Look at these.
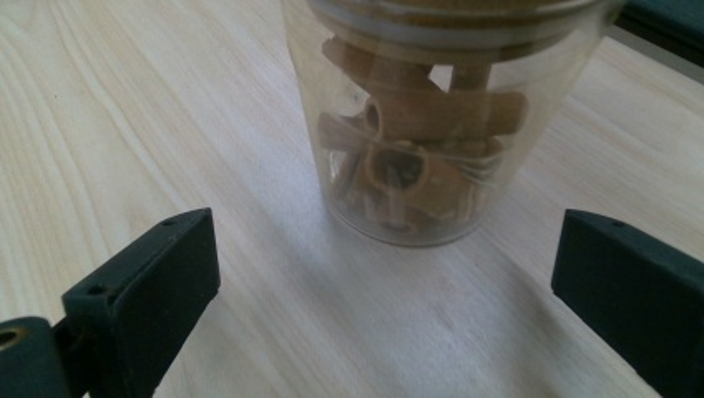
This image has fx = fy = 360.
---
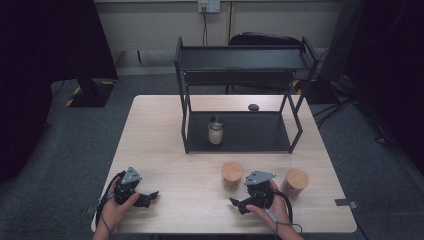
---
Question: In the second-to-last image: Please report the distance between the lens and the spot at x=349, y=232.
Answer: 11.8 cm.

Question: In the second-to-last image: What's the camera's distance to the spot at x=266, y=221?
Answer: 12.1 cm.

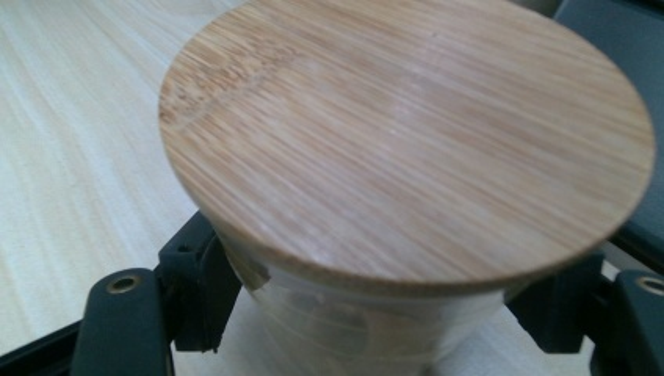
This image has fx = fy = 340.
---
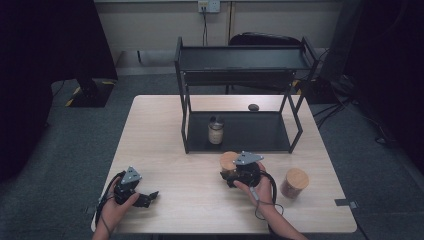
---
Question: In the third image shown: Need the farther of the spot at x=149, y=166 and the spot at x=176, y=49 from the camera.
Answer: The spot at x=176, y=49.

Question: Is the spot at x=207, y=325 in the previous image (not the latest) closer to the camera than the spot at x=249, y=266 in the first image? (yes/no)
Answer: Yes.

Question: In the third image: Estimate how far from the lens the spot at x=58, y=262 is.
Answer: 12.0 cm.

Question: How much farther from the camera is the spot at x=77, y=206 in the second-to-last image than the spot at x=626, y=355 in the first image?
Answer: 6.5 cm.

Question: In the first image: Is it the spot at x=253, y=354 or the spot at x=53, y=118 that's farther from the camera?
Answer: The spot at x=53, y=118.

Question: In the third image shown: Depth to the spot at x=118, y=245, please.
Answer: 12.5 cm.

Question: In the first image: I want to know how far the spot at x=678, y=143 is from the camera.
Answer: 12.9 cm.

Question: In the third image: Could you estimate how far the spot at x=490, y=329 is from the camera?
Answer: 11.3 cm.

